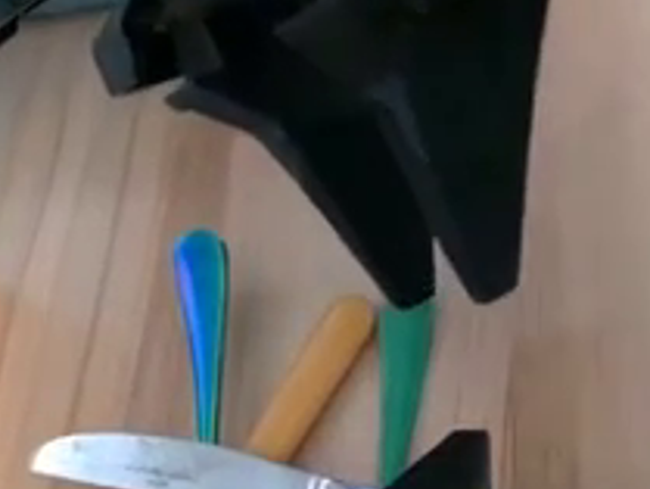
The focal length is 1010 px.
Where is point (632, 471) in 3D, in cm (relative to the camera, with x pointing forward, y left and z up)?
(26.2, -8.4, -6.2)

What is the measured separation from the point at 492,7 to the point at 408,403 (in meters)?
0.137

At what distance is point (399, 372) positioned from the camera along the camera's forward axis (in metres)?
0.312

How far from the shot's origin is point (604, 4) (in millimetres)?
351

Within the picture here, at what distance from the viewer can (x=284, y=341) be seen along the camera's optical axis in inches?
13.47

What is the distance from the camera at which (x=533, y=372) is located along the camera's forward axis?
29.2cm

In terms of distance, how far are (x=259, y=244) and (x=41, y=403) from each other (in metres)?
0.095

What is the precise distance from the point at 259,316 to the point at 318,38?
6.59 inches

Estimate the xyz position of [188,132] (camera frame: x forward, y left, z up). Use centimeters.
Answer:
(41.7, 5.1, 4.3)

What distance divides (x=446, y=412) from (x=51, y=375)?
0.515 feet

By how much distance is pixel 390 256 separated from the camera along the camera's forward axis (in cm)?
25.2

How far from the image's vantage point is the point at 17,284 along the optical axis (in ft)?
1.370

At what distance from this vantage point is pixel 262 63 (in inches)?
9.87

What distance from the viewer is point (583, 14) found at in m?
0.353

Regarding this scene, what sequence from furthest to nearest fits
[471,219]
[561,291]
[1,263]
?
[1,263] → [561,291] → [471,219]

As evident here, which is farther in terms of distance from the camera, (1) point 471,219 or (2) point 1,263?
(2) point 1,263

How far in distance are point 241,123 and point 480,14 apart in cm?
7.1

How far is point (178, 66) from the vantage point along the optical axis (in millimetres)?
266

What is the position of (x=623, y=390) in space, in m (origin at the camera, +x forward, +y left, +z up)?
(0.275, -0.084, -0.041)

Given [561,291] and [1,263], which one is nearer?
[561,291]

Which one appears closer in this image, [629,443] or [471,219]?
[471,219]

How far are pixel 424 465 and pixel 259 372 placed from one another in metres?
0.248

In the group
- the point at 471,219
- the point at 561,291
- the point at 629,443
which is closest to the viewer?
the point at 471,219
